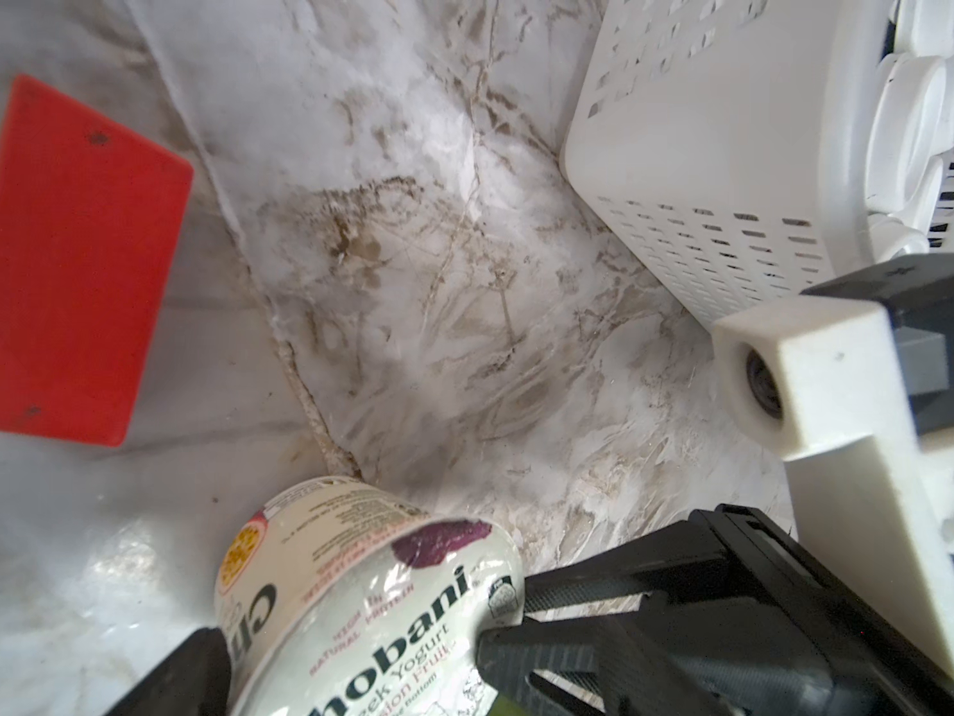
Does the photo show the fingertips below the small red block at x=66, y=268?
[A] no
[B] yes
B
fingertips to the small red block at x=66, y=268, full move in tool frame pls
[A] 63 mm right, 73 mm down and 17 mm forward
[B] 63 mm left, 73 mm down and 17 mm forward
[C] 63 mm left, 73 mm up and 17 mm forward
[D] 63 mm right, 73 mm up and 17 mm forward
C
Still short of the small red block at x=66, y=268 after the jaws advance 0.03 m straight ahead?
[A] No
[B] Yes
A
